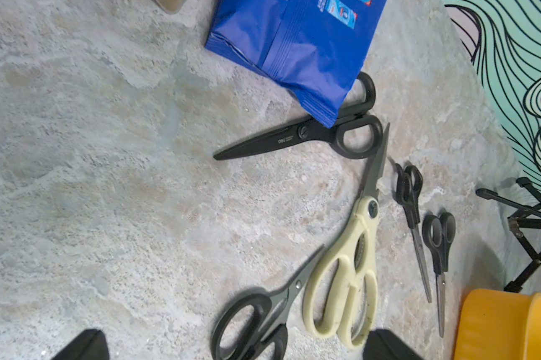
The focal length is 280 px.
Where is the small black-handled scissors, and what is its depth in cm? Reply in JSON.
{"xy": [438, 227], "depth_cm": 32.7}
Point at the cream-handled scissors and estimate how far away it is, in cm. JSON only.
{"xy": [354, 248], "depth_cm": 23.9}
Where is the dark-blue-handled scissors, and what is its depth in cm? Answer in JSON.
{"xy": [264, 332], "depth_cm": 19.6}
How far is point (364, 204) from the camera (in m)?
0.25
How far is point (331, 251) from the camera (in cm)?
23.3
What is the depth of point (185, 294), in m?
0.17
